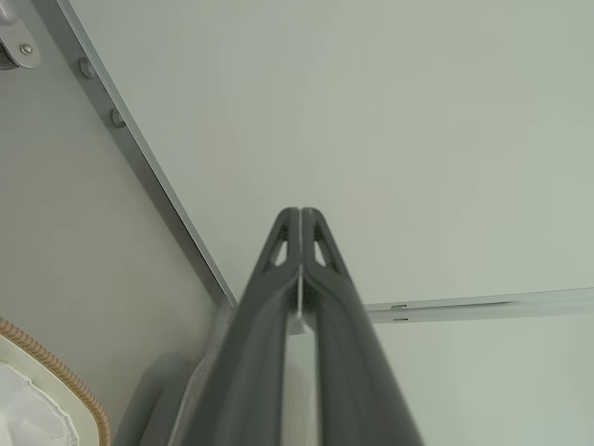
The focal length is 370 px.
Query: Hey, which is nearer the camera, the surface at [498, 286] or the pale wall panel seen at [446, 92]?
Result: The pale wall panel seen at [446, 92].
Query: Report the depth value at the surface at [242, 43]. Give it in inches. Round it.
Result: 20 inches.
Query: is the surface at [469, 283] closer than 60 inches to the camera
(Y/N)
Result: Y.
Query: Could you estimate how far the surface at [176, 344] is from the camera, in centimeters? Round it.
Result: 81 centimeters.
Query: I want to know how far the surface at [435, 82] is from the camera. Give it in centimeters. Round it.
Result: 52 centimeters.
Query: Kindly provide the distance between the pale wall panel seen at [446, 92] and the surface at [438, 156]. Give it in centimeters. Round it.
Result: 11 centimeters.
